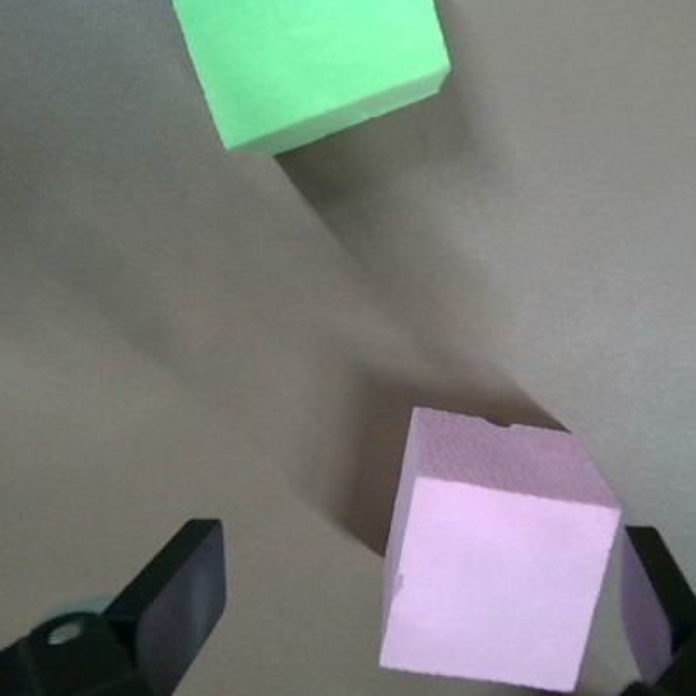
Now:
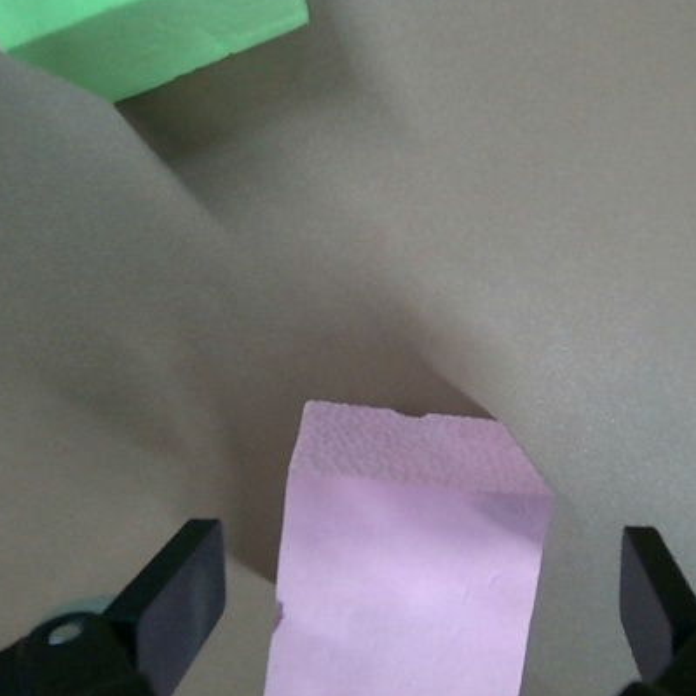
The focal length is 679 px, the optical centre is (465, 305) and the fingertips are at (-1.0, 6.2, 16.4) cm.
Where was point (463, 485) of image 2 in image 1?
[549, 495]
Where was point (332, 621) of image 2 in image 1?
[439, 593]
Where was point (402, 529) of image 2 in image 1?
[496, 524]
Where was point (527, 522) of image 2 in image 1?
[597, 526]
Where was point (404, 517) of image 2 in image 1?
[498, 515]
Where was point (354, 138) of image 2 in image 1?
[469, 191]
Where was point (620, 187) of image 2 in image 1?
[693, 241]
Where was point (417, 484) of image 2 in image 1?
[513, 491]
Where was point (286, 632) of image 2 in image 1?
[403, 598]
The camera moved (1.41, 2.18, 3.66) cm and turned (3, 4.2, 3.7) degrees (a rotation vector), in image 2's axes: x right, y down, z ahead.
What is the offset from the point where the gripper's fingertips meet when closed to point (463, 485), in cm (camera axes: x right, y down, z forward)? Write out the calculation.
In image 1: (549, 495)
Lens distortion: small
Corrected for the turn = (549, 495) rotated by (-3, -4.2, -3.7) degrees = (513, 528)
Shift in x = 513 − 463 = 50 px
Pixels from centre = 513 − 465 = 48 px
Depth = (focal length × move right − pixels from centre × move ahead) ÷ shift = (679 × 1.41 − 48 × 3.66) ÷ 50 = (957.39 − 175.68) ÷ 50 = 781.71 ÷ 50 = 15.6 cm
Right of the camera = (x − centre x) × depth ÷ focal length = (463 − 465) × 15.6 ÷ 679 = 0.0 cm
Down from the camera = (y − centre y) × depth ÷ focal length = (485 − 305) × 15.6 ÷ 679 = 4.1 cm
Offset = (right, down, depth) − fingertips = (0.0, 4.1, 15.6) − (-1.0, 6.2, 16.4) = (1.0, -2.1, -0.8) cm
Between the fingers? no
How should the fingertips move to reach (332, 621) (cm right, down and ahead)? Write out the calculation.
In image 1: (439, 593)
Lens distortion: small
Corrected for the turn = (439, 593) rotated by (-3, -4.2, -3.7) degrees = (408, 640)
Shift in x = 408 − 332 = 76 px
Pixels from centre = 408 − 465 = -57 px
Depth = (focal length × move right − pixels from centre × move ahead) ÷ shift = (679 × 1.41 − (-57) × 3.66) ÷ 76 = (957.39 − (-208.62)) ÷ 76 = 1166.01 ÷ 76 = 15.3 cm
Right of the camera = (x − centre x) × depth ÷ focal length = (332 − 465) × 15.3 ÷ 679 = -3.0 cm
Down from the camera = (y − centre y) × depth ÷ focal length = (621 − 305) × 15.3 ÷ 679 = 7.1 cm
Offset = (right, down, depth) − fingertips = (-3.0, 7.1, 15.3) − (-1.0, 6.2, 16.4) = (-2.0, 0.9, -1.1) cm
Between the fingers? maybe
